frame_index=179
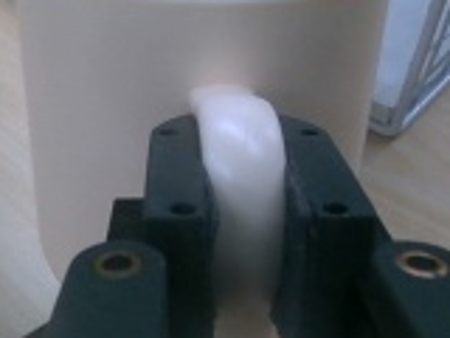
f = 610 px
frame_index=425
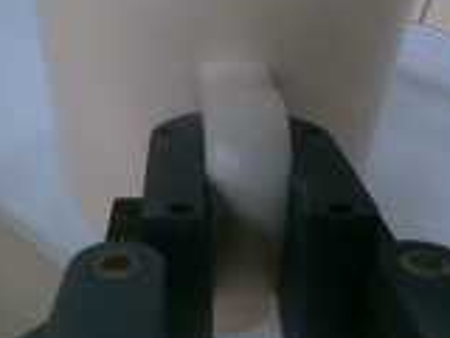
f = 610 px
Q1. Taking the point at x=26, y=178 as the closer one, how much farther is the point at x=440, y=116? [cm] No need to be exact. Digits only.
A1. 3

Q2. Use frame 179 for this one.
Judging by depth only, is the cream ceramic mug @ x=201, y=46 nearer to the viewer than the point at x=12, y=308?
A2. Yep

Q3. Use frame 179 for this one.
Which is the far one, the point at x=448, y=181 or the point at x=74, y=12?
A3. point at x=448, y=181

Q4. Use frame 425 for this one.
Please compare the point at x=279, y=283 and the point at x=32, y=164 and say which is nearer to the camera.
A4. point at x=279, y=283

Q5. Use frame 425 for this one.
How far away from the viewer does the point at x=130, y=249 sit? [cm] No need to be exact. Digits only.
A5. 7

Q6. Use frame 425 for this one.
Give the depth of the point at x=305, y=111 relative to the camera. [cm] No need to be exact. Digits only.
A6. 12

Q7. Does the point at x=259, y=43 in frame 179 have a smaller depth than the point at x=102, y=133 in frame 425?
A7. Yep

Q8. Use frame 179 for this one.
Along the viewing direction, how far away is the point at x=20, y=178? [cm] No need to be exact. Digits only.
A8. 23

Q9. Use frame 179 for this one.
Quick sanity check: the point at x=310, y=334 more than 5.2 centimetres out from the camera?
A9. Yep

